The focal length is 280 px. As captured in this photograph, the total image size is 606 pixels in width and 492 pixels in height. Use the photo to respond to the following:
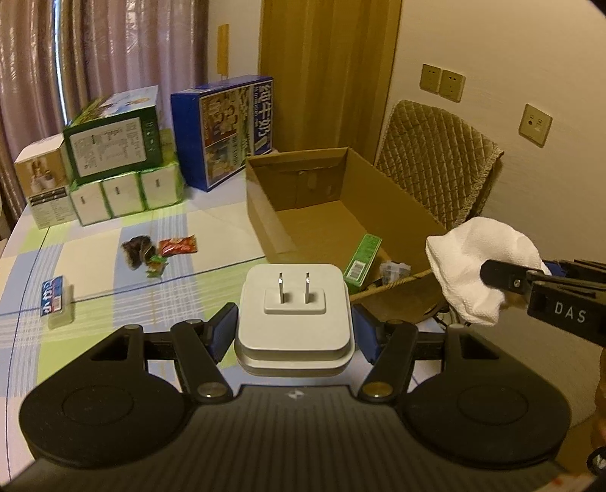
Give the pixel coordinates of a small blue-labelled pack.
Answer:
(52, 301)

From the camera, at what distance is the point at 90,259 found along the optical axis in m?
0.435

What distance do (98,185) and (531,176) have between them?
1.029m

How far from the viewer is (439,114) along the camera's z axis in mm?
714

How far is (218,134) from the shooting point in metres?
0.578

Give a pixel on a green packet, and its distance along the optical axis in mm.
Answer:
(364, 257), 409 mm

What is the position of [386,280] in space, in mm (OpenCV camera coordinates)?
(141, 62, 420)

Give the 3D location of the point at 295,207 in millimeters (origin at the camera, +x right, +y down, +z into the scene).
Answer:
(1, -68, 590)

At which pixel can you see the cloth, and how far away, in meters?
(477, 260), 0.185 meters

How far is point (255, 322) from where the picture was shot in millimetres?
131

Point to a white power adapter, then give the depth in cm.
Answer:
(295, 317), 13.3 cm

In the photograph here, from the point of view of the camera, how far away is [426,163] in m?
0.798

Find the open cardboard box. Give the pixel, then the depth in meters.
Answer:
(393, 212), 0.458 meters

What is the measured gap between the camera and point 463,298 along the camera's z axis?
0.625ft

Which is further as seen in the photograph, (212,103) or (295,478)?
(212,103)

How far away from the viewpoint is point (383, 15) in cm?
69.7

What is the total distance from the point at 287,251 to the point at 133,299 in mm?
263

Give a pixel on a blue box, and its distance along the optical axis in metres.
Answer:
(223, 132), 0.592 metres

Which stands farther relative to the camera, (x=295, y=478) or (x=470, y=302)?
(x=470, y=302)

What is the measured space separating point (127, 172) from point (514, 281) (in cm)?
61.9

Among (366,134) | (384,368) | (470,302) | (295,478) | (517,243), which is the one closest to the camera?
(295,478)

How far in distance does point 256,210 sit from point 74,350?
1.230 ft

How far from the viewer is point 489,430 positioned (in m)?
0.038
